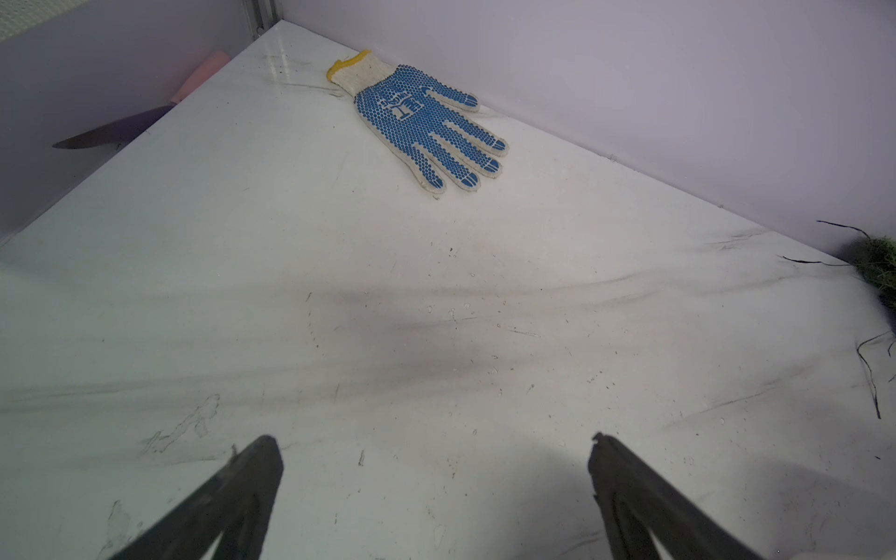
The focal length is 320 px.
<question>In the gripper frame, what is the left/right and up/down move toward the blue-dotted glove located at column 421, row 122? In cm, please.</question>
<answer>Left by 2.4 cm / up by 7.1 cm.</answer>
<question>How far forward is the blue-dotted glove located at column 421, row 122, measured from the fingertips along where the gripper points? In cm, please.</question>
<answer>Approximately 33.7 cm.</answer>
